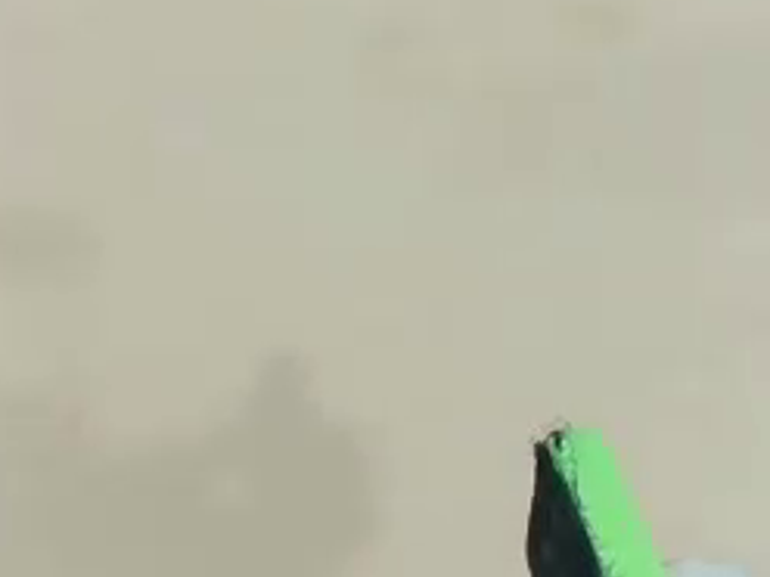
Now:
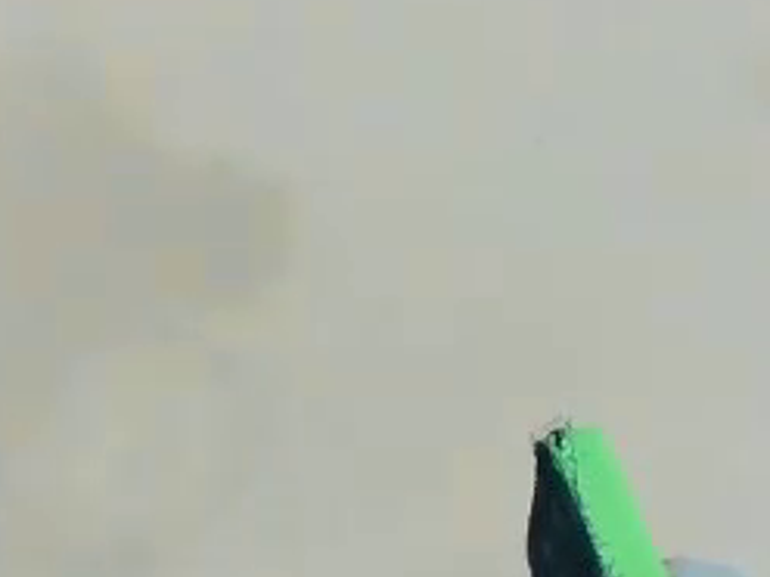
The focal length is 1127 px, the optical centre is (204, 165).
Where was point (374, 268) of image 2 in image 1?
[422, 543]
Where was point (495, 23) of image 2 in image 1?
[481, 206]
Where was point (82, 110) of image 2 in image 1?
[13, 457]
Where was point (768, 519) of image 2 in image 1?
out of view
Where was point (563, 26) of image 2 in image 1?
[564, 182]
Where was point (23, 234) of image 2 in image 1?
out of view
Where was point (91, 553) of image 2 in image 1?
out of view
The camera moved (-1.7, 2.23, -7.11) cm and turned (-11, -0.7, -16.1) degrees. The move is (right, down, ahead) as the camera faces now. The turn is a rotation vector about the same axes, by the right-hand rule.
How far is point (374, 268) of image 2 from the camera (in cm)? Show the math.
Match in image 1: (422, 543)
Lens distortion: too large to triangulate
Depth ≈ 35.7 cm
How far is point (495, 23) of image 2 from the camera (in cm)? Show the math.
Match in image 1: (481, 206)
Lens distortion: too large to triangulate
Depth ≈ 34.5 cm
